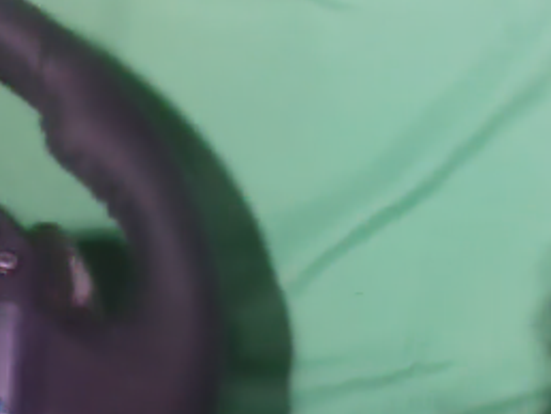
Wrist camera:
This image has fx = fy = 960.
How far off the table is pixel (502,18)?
0 mm

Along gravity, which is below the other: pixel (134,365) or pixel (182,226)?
Pixel (182,226)

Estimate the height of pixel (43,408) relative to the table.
140 mm

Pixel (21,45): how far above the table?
93 mm

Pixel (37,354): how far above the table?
133 mm

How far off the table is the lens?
414 mm

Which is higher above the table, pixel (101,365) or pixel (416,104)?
Pixel (101,365)

